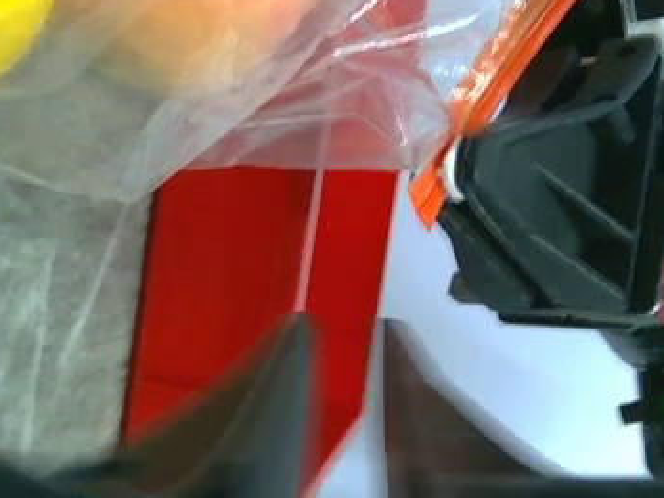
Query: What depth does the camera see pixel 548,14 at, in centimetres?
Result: It's 17.9 cm away.
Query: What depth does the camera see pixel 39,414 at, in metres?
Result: Roughly 0.282 m.
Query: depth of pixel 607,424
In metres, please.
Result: Maybe 0.774 m.
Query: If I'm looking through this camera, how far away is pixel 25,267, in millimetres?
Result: Looks like 260 mm.
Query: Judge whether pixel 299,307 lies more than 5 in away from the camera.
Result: yes
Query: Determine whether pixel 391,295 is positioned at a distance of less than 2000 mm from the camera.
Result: yes
